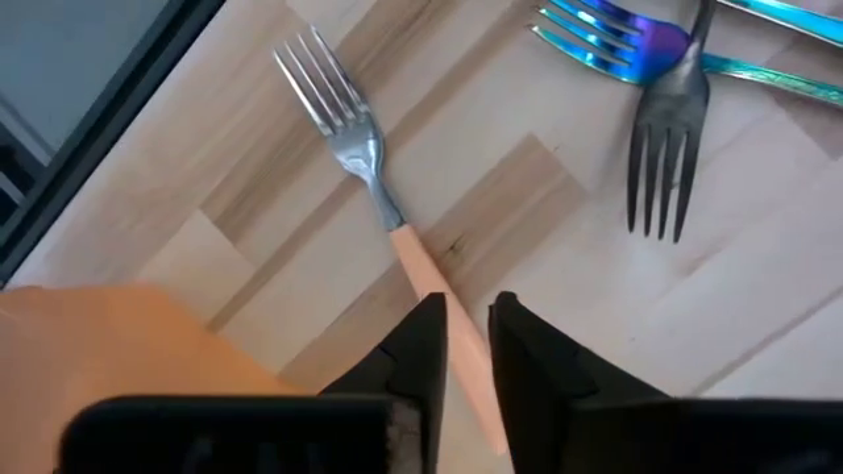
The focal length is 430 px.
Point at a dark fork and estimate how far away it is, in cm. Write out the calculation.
Position in the image: (675, 99)
Opposite edges: (637, 110), (703, 122)
Size in pixels = √((703 − 637)² + (122 − 110)²) = 67 px
Actual size ≈ 2.6 cm
Distance from the camera = focal length × actual size / size in pixels = 430 × 2.6 / 67 = 16.7 cm
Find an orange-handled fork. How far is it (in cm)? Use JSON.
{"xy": [332, 99], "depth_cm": 19.0}
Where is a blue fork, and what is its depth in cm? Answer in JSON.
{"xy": [634, 46], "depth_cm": 16.6}
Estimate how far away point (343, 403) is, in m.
0.04
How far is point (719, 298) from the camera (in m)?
0.17
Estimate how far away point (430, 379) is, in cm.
6.3
